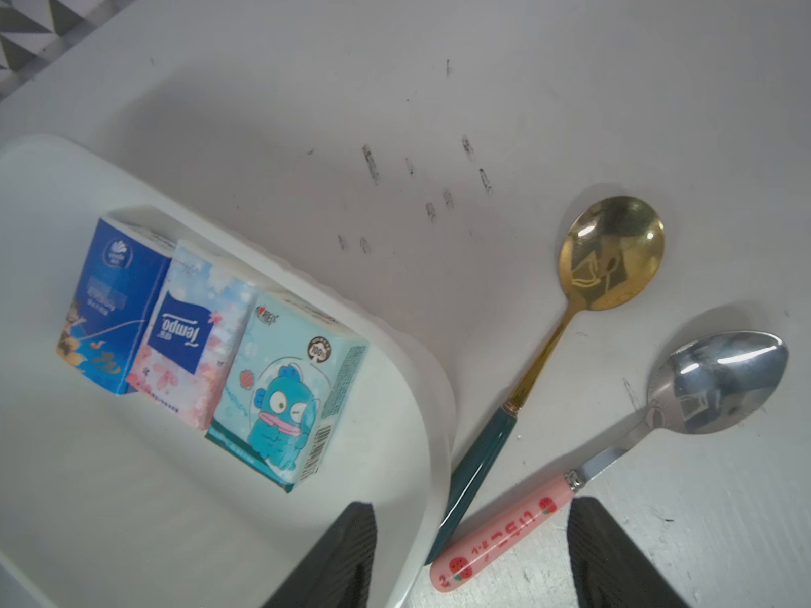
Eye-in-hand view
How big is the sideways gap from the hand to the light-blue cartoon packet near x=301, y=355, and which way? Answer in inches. I'd say 2.8 in left.
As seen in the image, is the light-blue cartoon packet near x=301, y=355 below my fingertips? No.
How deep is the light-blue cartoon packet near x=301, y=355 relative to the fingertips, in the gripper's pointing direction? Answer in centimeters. Around 6.9 cm forward.
